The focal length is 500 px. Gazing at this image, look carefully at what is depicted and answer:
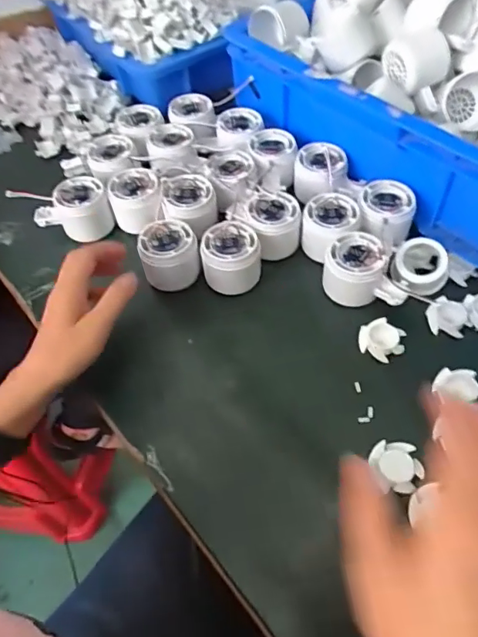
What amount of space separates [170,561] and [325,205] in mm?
410

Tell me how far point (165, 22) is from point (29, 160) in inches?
9.71

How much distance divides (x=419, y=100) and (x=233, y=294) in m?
0.29

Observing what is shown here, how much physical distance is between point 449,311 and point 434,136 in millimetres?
162

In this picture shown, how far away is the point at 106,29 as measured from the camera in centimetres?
64.8

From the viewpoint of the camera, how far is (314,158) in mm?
557

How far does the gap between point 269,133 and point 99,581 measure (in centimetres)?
53.7

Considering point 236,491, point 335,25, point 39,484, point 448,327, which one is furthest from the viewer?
point 39,484

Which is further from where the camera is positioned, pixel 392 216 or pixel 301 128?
pixel 301 128

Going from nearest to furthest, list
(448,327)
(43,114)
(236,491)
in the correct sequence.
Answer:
(236,491)
(448,327)
(43,114)

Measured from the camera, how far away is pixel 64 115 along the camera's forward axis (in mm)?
676

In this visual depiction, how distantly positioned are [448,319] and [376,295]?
7.0cm

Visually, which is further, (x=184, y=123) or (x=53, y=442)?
(x=53, y=442)

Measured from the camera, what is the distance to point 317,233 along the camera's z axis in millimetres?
494

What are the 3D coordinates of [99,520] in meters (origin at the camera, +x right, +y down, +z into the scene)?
(-0.301, 0.435, 1.070)

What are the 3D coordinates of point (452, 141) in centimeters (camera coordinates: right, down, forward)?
(19.3, -16.0, 44.9)

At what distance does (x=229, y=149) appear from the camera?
57.0cm

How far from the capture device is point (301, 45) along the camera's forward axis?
22.00 inches

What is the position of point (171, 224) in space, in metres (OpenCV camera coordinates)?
(-0.067, -0.094, 0.498)

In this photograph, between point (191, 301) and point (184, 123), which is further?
point (184, 123)

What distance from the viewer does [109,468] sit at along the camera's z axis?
1.07 meters

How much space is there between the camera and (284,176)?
0.56m

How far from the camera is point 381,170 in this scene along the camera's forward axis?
1.779 feet
